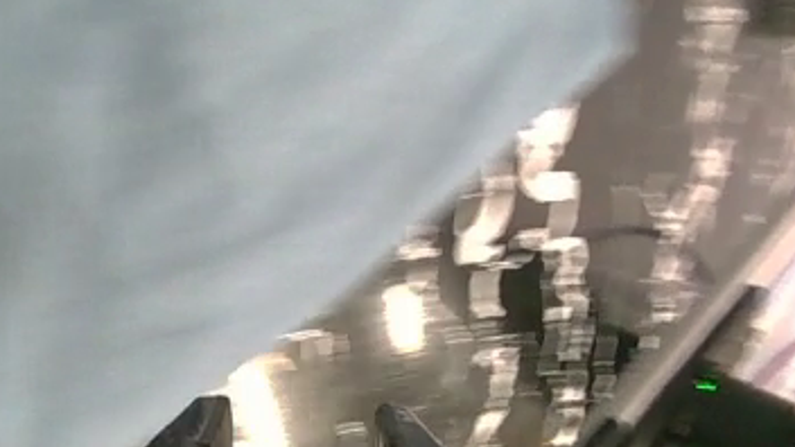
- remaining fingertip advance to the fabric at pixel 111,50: 0.068 metres
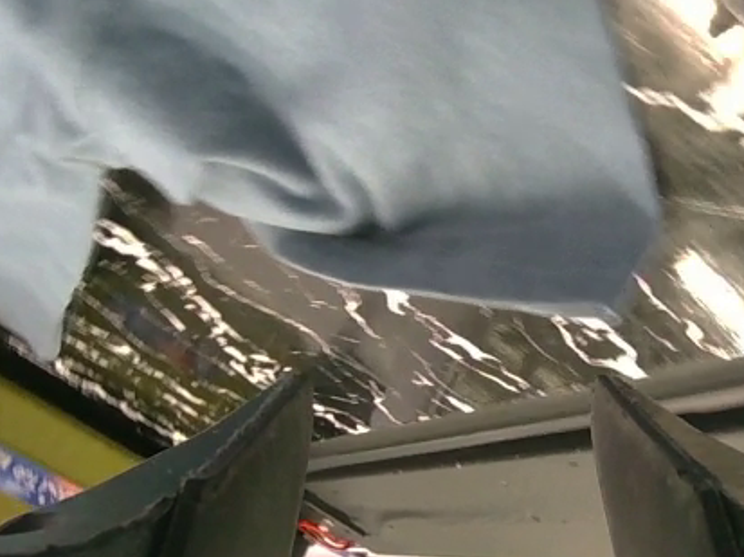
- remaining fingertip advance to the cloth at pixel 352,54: 0.096 metres
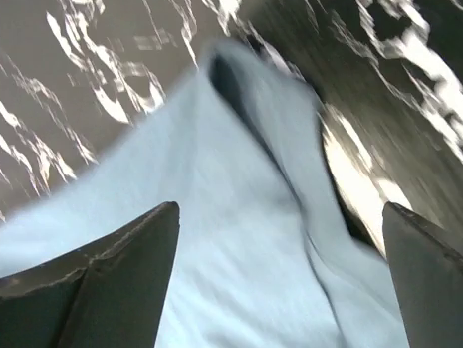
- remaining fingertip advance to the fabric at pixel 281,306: 0.021 metres
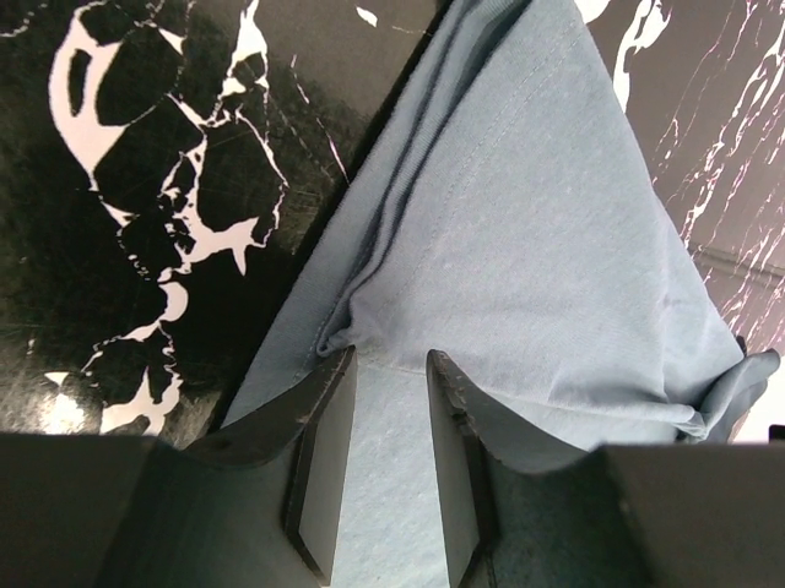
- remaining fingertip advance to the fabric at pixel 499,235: 0.048 metres
